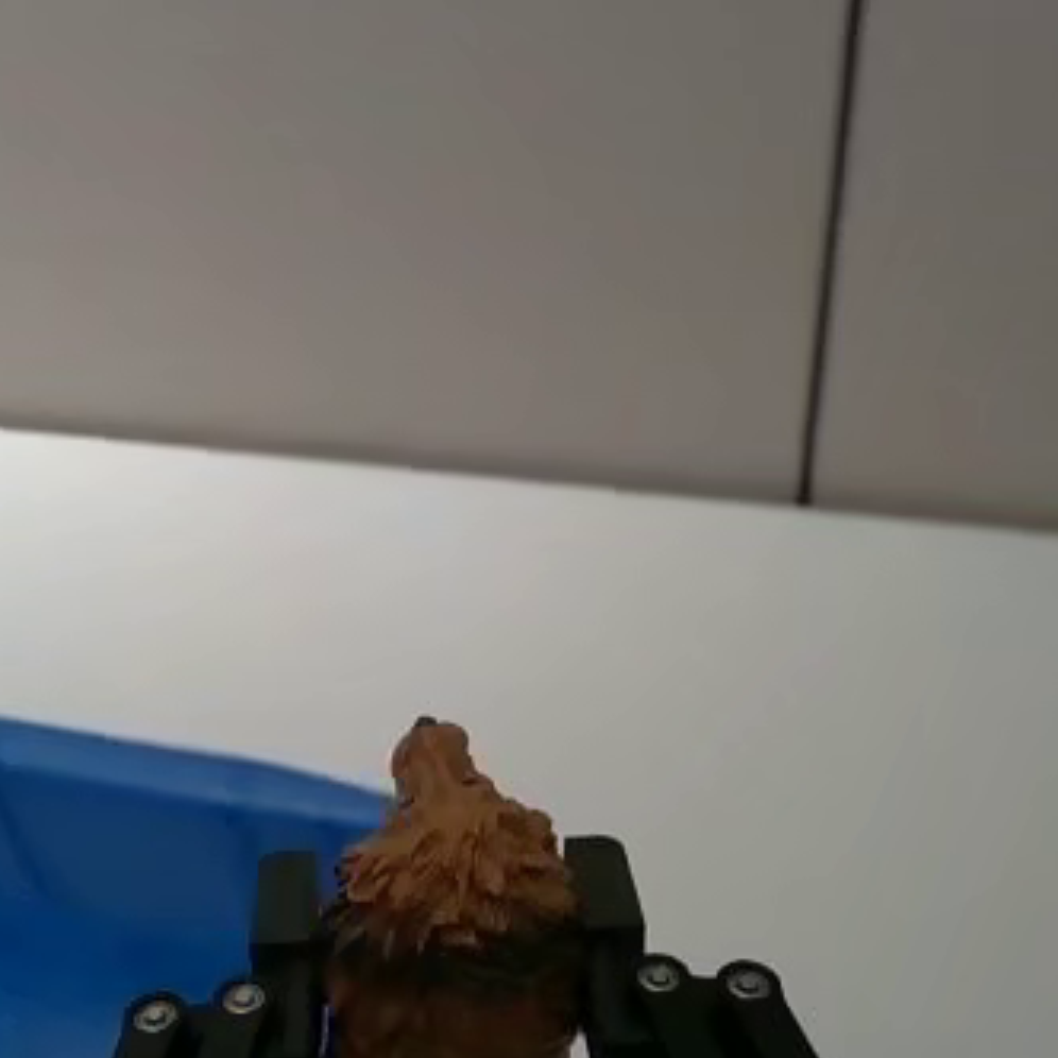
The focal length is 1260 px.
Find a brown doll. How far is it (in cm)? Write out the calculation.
Position in the image: (450, 922)
Opposite edges: (328, 935), (579, 949)
Apparent size = √((579 - 328)² + (949 - 935)²) = 251 px
Physical size ≈ 3.1 cm
Depth = focal length · physical size / apparent size = 1260 · 3.1 / 251 = 15.6 cm
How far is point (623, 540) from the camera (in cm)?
46.4
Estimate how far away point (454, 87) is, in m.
0.417
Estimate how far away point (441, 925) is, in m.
0.150
